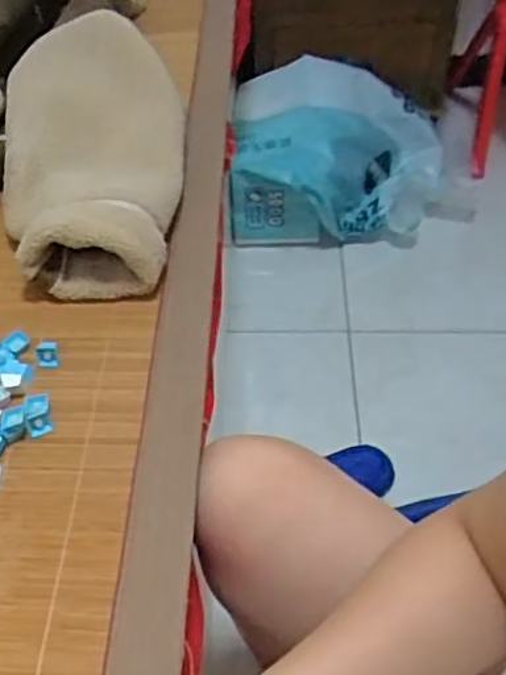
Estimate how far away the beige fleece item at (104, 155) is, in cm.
75.5
